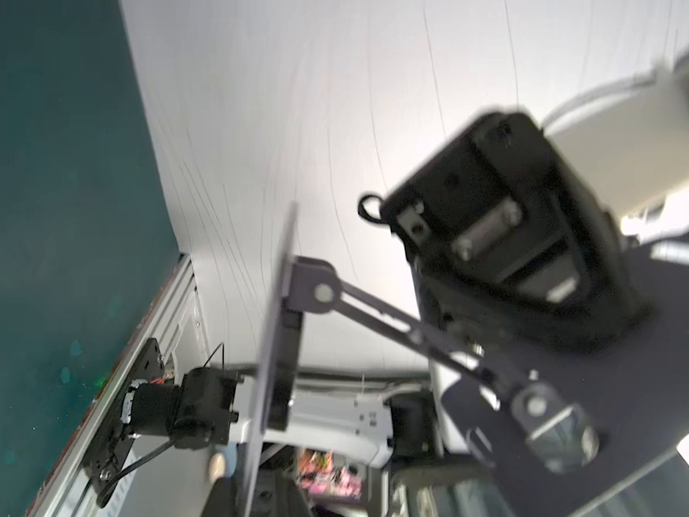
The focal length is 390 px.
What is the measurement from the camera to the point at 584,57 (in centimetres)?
60.0

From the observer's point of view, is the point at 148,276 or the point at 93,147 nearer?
the point at 93,147

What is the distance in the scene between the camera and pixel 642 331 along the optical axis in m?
0.137

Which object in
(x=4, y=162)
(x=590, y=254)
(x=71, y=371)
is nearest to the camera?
(x=590, y=254)

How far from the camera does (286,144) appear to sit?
2.033 ft

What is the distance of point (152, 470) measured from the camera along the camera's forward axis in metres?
0.522

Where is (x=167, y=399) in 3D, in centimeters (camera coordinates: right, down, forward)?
(-22.3, 16.7, 45.1)

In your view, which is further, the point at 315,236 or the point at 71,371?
the point at 315,236

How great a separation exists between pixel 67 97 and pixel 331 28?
35.3cm

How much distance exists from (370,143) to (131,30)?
376mm

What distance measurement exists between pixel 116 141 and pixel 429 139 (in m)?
0.446

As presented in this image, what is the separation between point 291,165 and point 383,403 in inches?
14.36

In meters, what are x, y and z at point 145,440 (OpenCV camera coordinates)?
(-0.268, 0.233, 0.474)

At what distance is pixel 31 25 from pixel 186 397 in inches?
15.69

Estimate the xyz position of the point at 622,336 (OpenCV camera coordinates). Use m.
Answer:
(0.081, 0.023, 0.137)

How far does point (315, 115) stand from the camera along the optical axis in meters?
0.602

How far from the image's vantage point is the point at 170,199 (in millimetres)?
642

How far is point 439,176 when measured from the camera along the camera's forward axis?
0.191 meters

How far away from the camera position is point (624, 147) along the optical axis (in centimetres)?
18.7

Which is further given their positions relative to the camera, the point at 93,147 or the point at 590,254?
the point at 93,147

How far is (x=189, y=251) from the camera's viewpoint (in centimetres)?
69.8

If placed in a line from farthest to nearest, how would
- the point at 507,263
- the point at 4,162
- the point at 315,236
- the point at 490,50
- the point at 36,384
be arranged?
the point at 315,236, the point at 490,50, the point at 36,384, the point at 4,162, the point at 507,263

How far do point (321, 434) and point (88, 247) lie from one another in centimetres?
34.2
